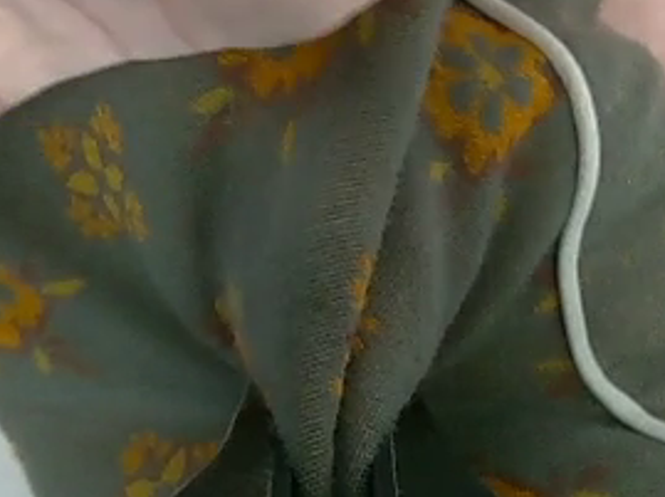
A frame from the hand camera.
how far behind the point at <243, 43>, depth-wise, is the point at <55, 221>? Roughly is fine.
Close to 0.02 m.
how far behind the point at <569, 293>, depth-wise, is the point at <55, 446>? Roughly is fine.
Close to 0.03 m.
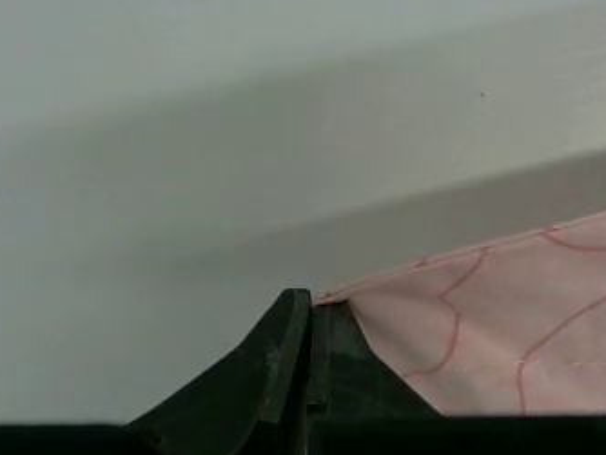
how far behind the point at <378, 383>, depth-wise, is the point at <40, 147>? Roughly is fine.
Close to 0.16 m.
